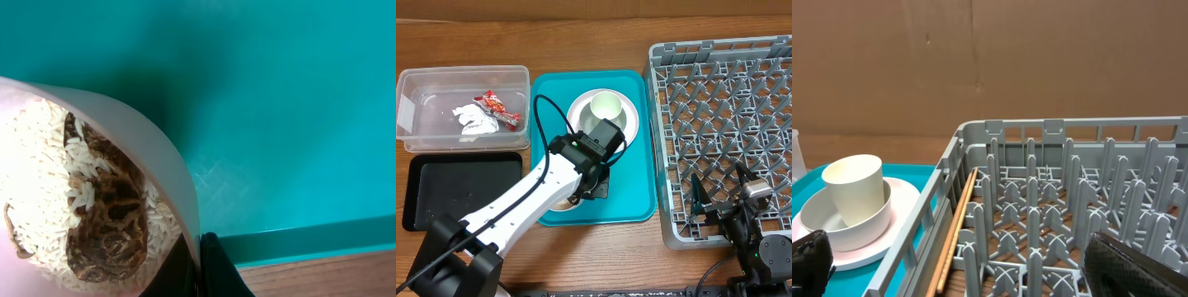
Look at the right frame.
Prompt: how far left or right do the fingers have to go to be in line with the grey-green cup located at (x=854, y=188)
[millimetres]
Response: 128 mm left

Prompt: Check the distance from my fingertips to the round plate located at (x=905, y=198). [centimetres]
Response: 31.9 cm

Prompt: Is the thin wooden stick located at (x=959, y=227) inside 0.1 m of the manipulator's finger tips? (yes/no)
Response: No

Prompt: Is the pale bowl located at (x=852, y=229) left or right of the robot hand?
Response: Left

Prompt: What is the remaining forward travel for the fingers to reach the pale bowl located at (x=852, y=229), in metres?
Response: 0.173 m

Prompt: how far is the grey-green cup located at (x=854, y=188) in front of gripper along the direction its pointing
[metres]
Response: 0.205 m

